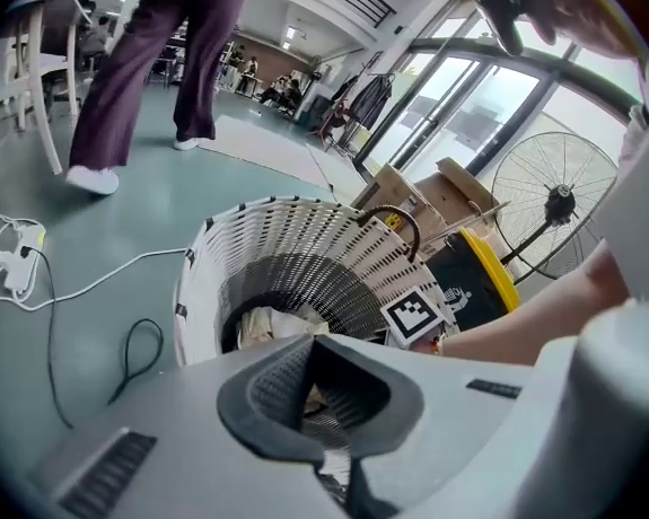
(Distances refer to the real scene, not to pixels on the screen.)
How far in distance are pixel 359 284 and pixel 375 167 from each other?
2494 millimetres

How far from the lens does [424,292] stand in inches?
12.74

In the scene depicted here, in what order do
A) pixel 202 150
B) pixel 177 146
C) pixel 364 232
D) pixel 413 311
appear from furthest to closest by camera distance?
pixel 202 150 → pixel 177 146 → pixel 364 232 → pixel 413 311

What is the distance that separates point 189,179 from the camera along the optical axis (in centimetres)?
61.2

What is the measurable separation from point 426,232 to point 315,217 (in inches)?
33.72

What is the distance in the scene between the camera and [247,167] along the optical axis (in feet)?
3.06

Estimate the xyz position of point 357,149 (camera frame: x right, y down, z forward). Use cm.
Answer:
(65.1, -209.0, 290.4)

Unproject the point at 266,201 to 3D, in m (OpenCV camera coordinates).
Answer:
(-0.071, -0.073, 0.200)

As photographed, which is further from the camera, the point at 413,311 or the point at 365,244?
the point at 365,244

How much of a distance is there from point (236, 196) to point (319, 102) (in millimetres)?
3623

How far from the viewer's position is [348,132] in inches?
117.15

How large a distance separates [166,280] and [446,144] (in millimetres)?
2500

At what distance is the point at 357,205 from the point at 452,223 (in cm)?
64.9

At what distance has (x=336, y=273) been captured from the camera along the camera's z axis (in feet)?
1.40

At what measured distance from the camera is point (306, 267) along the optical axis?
15.95 inches

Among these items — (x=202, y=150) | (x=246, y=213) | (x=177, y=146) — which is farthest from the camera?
(x=202, y=150)

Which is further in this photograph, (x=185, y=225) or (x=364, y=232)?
(x=185, y=225)

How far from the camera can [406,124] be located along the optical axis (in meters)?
1.90

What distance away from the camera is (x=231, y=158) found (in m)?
0.90

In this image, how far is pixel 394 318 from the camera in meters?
0.22

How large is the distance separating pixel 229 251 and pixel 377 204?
3.250 feet

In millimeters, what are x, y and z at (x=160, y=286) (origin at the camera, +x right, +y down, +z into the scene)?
(-447, 78, 353)

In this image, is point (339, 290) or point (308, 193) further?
point (308, 193)
